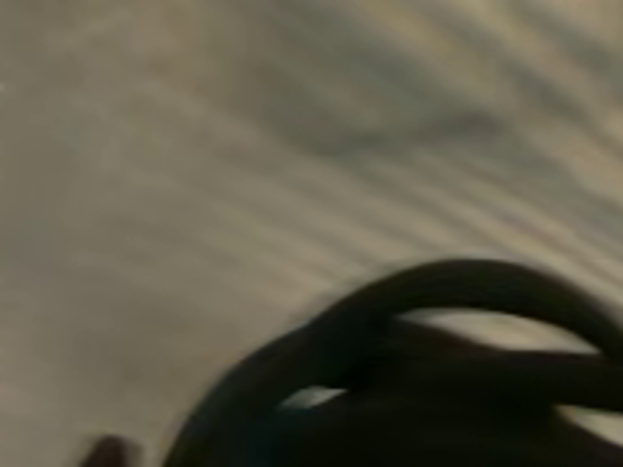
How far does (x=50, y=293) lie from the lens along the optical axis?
0.199m

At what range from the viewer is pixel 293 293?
233 mm

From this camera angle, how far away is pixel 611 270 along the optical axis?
0.284 metres

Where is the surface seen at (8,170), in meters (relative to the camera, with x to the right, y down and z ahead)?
(-0.048, -0.010, 0.165)

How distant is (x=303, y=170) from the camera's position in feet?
0.637

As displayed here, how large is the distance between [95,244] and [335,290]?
6.6cm

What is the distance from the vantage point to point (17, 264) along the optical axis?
0.188 metres

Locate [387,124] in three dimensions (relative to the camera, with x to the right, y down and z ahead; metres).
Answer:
(0.014, -0.020, 0.192)

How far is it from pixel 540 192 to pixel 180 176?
3.48 inches

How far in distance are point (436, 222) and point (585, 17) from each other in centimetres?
6.0

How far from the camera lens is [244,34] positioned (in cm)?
15.8

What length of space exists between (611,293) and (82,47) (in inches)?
7.57

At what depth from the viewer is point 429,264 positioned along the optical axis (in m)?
0.244

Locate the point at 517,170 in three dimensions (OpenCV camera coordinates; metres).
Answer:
(0.043, -0.014, 0.222)

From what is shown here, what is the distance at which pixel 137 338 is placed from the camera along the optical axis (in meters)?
0.226

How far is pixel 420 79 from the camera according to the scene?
0.602 feet
